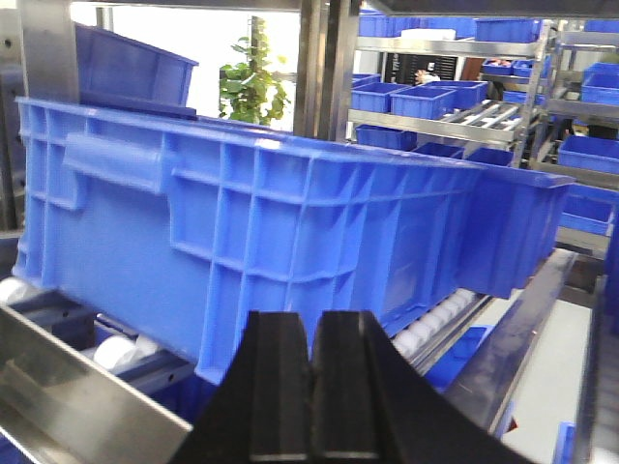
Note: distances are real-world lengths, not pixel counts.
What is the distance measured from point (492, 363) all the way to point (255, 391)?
357mm

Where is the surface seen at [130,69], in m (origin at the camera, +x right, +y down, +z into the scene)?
(-0.441, -0.365, 1.207)

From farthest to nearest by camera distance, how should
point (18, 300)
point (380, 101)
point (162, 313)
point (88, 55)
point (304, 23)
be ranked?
point (380, 101), point (88, 55), point (304, 23), point (18, 300), point (162, 313)

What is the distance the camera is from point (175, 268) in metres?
0.348

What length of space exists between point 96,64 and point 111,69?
0.127 ft

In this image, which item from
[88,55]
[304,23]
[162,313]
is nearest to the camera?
[162,313]

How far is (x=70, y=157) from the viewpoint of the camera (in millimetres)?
373

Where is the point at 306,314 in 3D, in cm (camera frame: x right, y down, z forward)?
(-0.1, 6.5, 31.6)

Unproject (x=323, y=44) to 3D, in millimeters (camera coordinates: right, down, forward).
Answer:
(30, -332, 938)

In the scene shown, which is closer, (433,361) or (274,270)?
(274,270)

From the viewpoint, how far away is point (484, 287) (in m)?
0.653

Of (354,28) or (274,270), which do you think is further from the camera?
(354,28)

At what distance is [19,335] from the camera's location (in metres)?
0.362

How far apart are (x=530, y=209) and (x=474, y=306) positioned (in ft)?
0.482

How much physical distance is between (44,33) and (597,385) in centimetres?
66.2

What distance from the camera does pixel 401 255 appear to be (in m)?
0.446

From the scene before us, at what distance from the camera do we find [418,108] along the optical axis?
269.6 cm

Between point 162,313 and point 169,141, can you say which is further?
point 162,313

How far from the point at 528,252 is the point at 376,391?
2.132 ft

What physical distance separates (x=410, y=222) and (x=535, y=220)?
0.950 ft

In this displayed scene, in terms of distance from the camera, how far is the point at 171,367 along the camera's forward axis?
39.3cm

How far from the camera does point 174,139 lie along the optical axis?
12.87 inches

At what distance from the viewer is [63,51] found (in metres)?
0.548
